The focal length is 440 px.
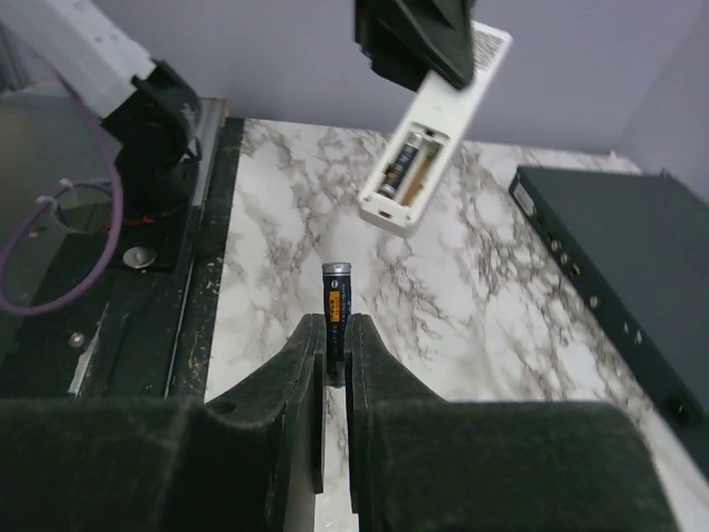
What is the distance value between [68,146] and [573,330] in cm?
64.5

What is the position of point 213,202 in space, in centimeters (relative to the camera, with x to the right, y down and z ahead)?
(-17.6, -8.0, 52.9)

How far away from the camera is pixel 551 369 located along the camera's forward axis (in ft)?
1.395

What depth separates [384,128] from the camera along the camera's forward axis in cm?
76.4

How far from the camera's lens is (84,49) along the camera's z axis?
35.0 cm

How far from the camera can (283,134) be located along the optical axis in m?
0.662

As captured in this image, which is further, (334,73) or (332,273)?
(334,73)

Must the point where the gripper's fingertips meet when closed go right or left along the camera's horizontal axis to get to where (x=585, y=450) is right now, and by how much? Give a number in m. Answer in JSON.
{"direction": "right", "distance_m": 0.023}

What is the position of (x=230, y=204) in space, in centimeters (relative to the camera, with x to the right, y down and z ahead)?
(-15.4, -7.8, 53.0)

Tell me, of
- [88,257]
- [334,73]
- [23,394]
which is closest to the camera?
[23,394]

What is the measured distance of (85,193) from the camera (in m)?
0.489

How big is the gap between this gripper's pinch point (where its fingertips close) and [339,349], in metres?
0.011

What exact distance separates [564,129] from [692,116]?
0.637 ft

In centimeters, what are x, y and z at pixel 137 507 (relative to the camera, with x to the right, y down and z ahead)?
(-1.5, 1.6, 3.0)

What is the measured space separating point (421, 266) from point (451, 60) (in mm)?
277

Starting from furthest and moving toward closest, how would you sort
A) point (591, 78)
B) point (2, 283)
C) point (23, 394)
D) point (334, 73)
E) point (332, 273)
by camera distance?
point (591, 78)
point (334, 73)
point (2, 283)
point (23, 394)
point (332, 273)

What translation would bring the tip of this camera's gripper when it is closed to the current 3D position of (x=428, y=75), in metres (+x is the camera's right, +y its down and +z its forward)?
(0.053, -0.146, 0.136)

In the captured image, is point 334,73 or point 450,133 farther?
point 334,73

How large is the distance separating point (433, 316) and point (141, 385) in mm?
275

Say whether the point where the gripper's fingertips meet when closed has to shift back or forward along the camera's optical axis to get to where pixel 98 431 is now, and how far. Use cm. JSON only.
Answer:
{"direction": "back", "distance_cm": 11.6}

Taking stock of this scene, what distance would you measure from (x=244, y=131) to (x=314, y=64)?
0.506 ft

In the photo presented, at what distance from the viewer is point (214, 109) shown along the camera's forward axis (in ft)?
2.237

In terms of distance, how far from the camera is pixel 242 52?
0.653 metres

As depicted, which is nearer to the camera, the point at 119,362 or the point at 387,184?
the point at 387,184

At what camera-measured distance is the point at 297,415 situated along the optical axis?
0.071m

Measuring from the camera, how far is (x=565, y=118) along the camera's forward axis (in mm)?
798

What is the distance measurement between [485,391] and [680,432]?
0.178m
